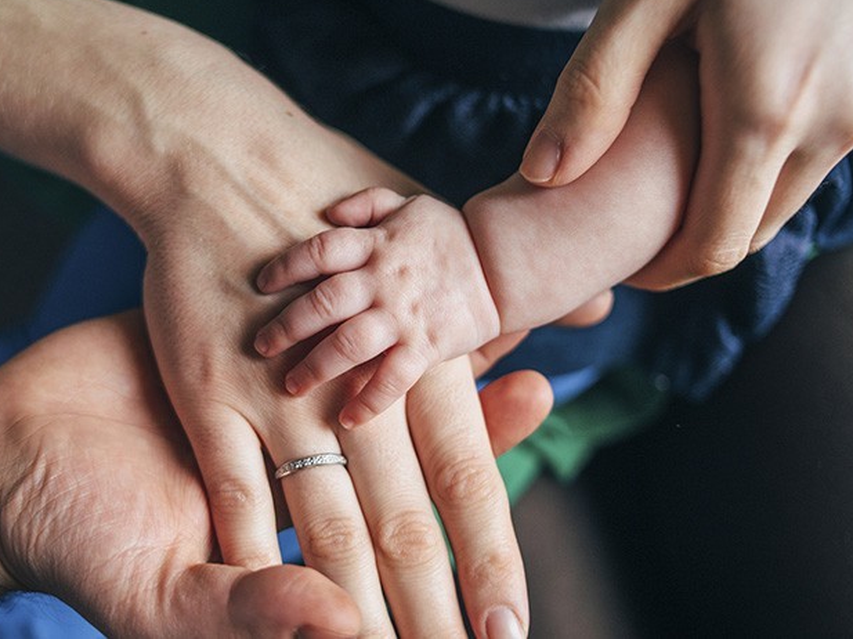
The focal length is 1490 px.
<question>Estimate how far the silver wedding ring at [308, 464] lies from pixel [238, 152] in the physical scene. In meters, please. Number only.</question>
<answer>0.089</answer>
<question>please estimate depth for pixel [846, 14]
In meters, please. Number only.</question>
<answer>0.357</answer>
<question>Is the gap between the camera and the silver wedding ring smaller than 0.2 m?</question>
<answer>no</answer>
